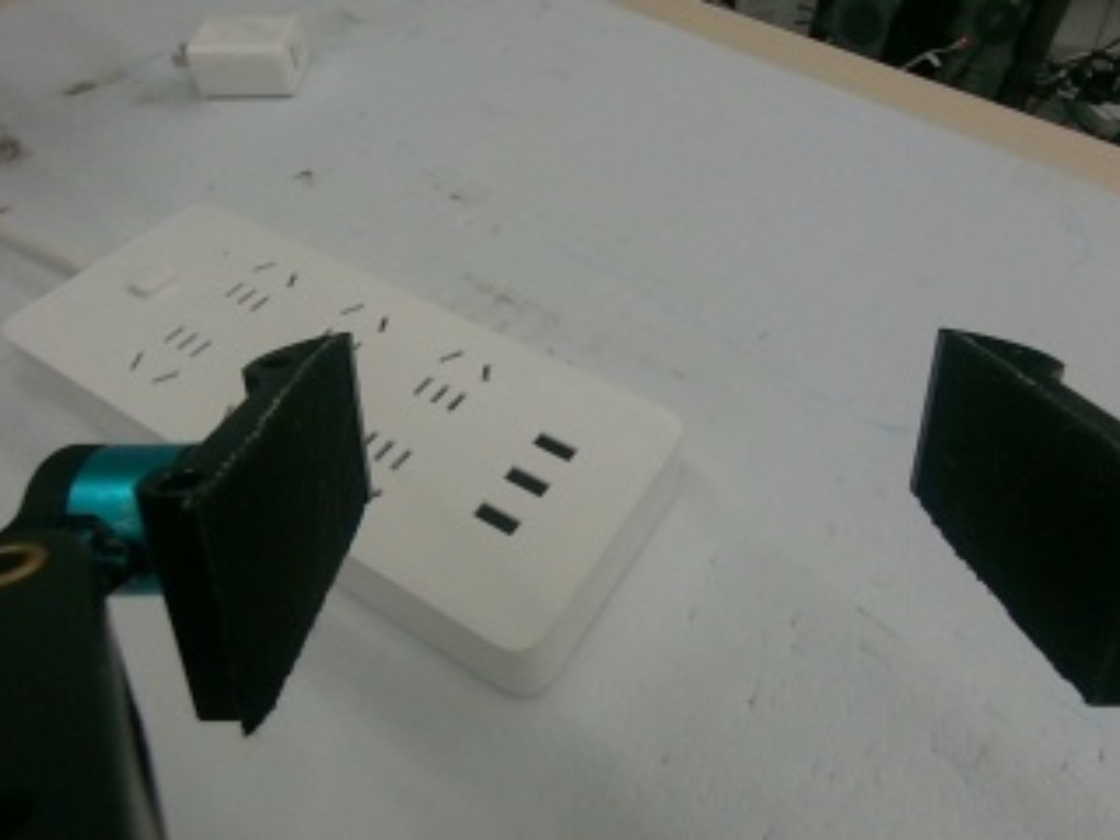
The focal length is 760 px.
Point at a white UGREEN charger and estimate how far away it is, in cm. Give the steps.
Position in the image: (250, 47)
Edge pixels: (187, 56), (306, 56)
Size in the image = 306 − 187 = 119 px
Actual size ≈ 5.9 cm
Depth = focal length × actual size ÷ size in the image = 760 × 5.9 ÷ 119 = 37.7 cm
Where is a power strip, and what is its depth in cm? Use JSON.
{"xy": [523, 453], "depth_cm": 21.4}
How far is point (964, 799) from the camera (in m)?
0.183
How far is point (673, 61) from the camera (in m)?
0.431
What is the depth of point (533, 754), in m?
0.191
